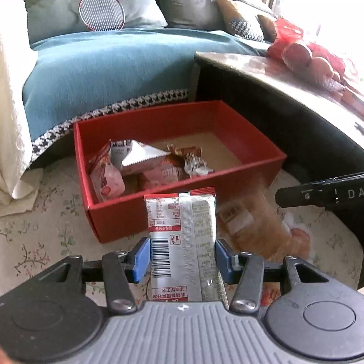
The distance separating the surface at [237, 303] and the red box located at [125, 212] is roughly 17 centimetres.
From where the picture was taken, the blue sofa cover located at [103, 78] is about 29 centimetres away.
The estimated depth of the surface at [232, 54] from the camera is 48 centimetres.
